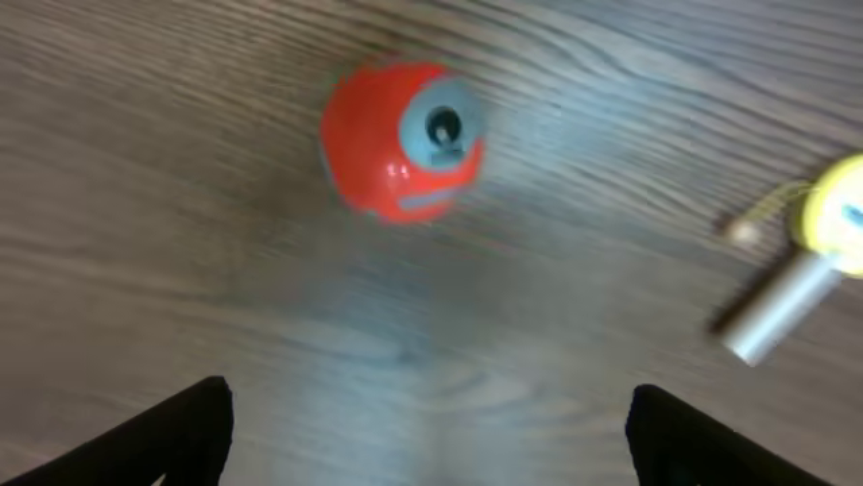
Q1. Which side edge of the image does the yellow toy located at (809, 250) fail to be nearer to than the red ball located at (402, 138), right or left?
A1. Left

Q2. If the red ball located at (402, 138) and the yellow toy located at (809, 250) swapped places, which way would the yellow toy located at (809, 250) have to move across the image, right or left?
A2. Left

